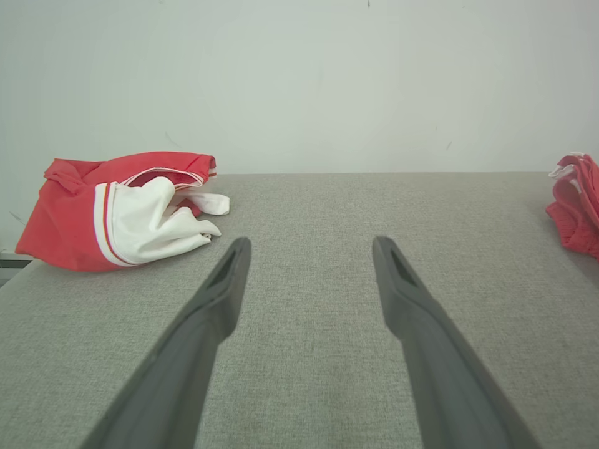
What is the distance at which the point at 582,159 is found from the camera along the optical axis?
294 mm

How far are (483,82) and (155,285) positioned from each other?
65.2cm

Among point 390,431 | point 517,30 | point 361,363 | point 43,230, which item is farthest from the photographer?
point 517,30

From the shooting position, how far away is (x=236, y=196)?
41.8 cm

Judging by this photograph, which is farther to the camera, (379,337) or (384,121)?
(384,121)

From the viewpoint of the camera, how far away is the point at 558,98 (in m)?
0.572

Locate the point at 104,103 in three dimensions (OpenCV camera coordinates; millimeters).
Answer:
(-397, -246, 628)

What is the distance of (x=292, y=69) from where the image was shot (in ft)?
1.905

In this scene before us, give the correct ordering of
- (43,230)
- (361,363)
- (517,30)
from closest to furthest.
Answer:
(361,363) < (43,230) < (517,30)

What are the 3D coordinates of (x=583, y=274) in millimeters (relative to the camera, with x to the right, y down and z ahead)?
(252, 44, 251)

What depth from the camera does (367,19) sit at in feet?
1.761

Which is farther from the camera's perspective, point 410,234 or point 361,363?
point 410,234

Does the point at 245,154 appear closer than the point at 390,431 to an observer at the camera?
No

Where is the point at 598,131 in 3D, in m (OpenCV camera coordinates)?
(0.619, -0.195, 0.592)

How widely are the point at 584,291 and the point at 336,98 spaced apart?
1.642 ft

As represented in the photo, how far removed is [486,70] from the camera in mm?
560

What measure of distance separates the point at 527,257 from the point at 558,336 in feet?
0.289

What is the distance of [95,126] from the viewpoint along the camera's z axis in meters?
0.649

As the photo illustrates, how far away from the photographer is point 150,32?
0.567 metres

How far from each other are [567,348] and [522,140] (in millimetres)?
563

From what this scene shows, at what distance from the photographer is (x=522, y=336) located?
208 millimetres

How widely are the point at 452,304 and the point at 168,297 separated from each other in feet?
0.772

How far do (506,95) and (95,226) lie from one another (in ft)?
2.320
